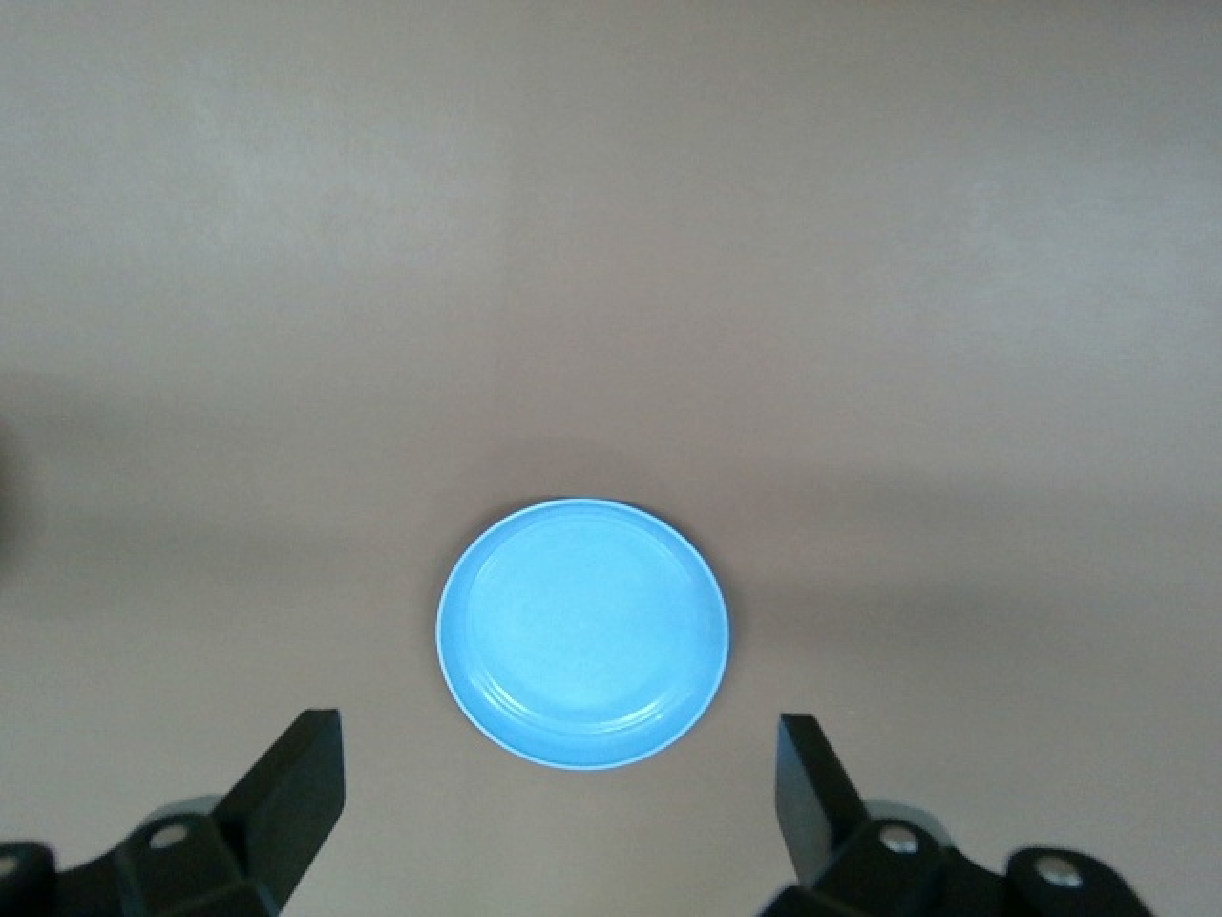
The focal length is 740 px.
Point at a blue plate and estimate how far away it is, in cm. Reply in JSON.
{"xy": [583, 625], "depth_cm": 51.0}
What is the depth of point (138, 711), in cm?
53.8
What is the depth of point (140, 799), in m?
0.55
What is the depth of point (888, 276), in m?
0.47
